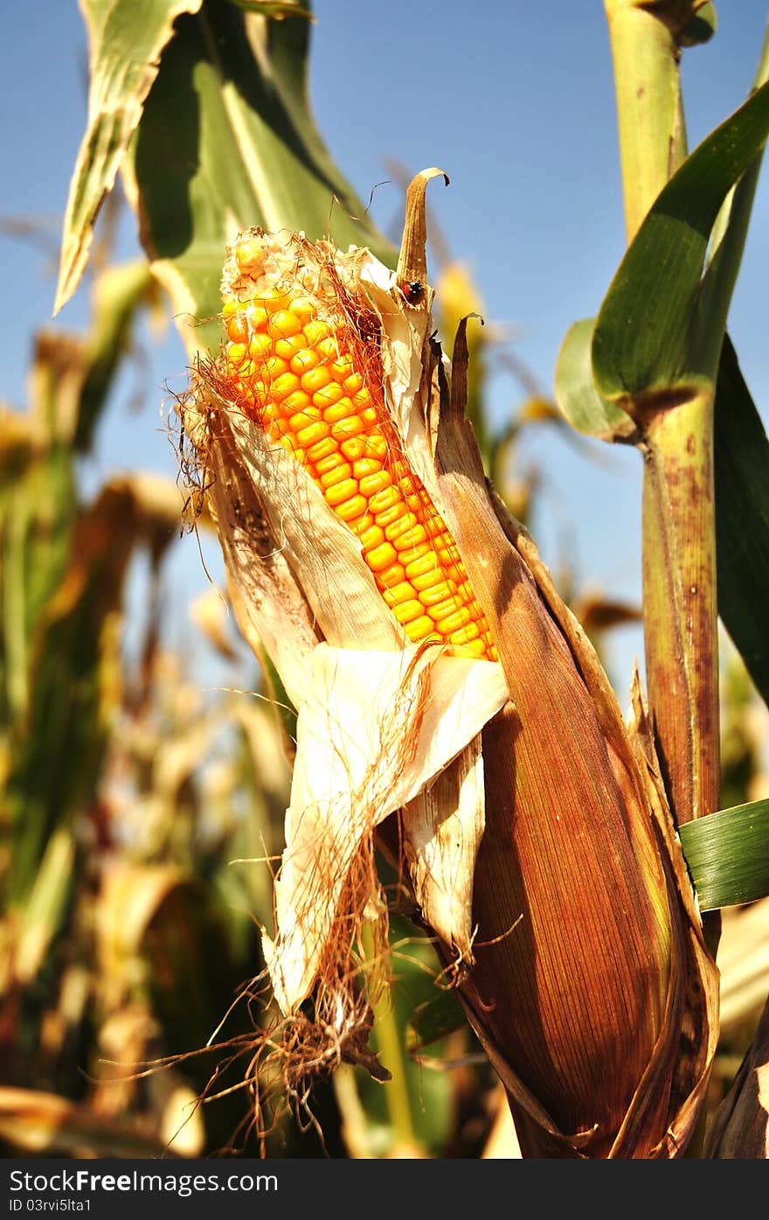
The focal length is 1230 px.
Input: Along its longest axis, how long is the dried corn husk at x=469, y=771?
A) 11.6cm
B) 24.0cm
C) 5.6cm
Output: B
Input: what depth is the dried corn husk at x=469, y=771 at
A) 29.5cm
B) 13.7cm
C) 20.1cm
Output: A
